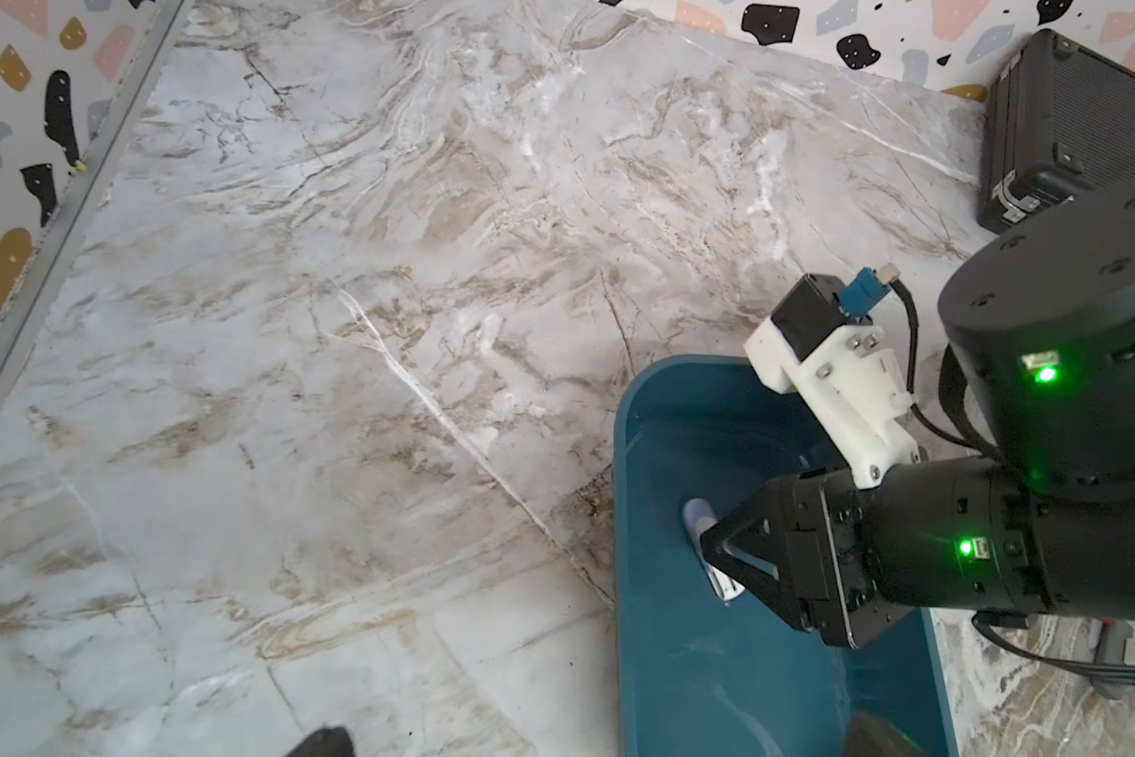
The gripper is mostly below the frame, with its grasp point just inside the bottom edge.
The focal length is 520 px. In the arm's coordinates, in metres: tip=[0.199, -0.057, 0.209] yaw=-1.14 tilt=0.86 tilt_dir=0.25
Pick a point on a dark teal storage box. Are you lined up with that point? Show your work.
Dark teal storage box: at (741, 699)
Spot straight below the gripper: (525, 695)
Gap right in the picture ≈ 0.122 m
Gap up in the picture ≈ -0.003 m
Picture right, in the arm's axes = (cos(yaw), sin(yaw)) = (cos(-1.14), sin(-1.14)) = (0.418, -0.909)
Picture up, in the arm's axes = (-sin(yaw), cos(yaw)) = (0.909, 0.418)
Move = gap right * picture right + gap up * picture up = 0.122 * (0.418, -0.909) + (-0.003) * (0.909, 0.418) = (0.048, -0.112) m
New position = tip + move = (0.199, -0.057) + (0.048, -0.112) = (0.247, -0.169) m
Distance to move = sqrt(0.048^2 + (-0.112)^2) = 0.122 m
Lined up (within 0.02 m)? 0.122 >= 0.02, so no
